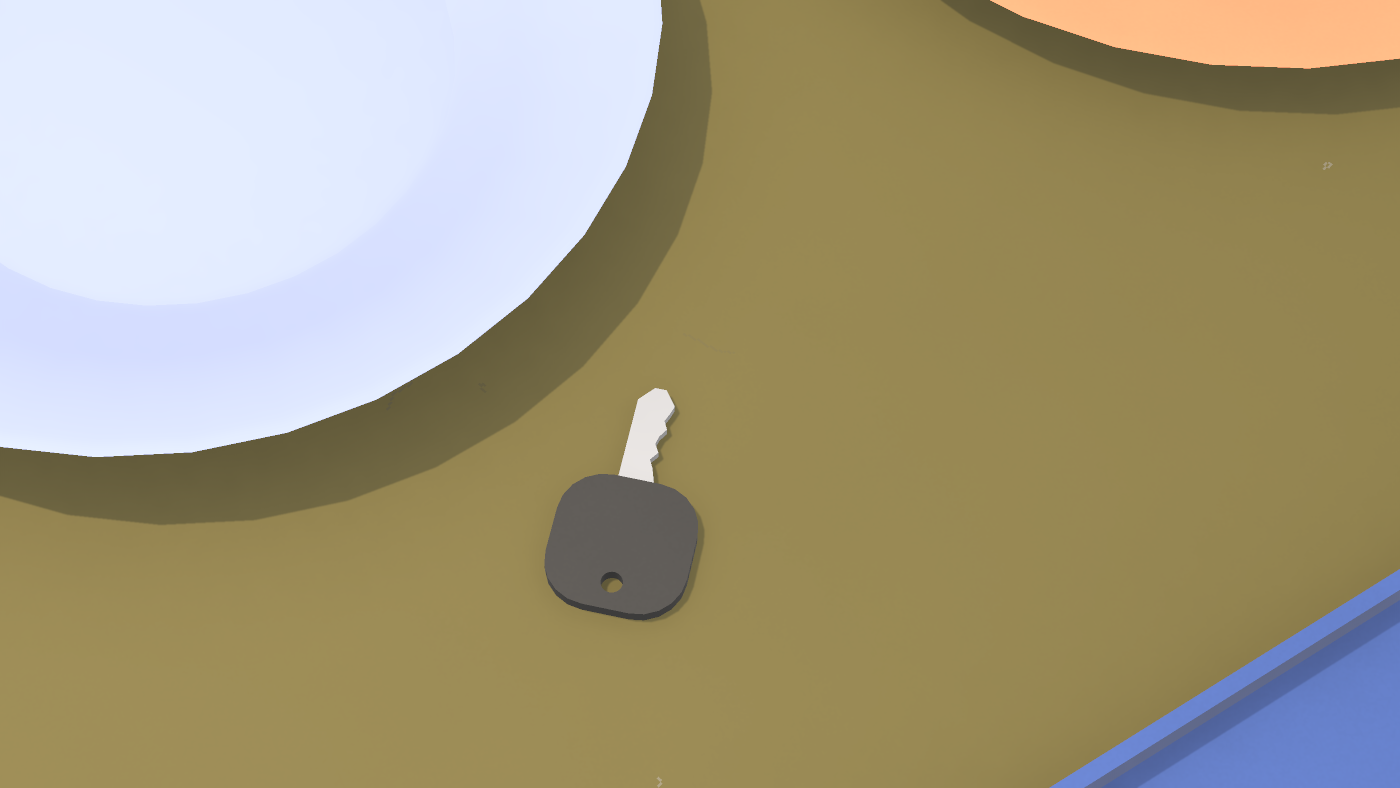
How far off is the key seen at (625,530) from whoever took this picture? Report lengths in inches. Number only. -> 17.3
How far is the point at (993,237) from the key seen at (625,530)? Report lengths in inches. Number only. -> 3.7
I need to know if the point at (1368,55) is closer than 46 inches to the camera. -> yes
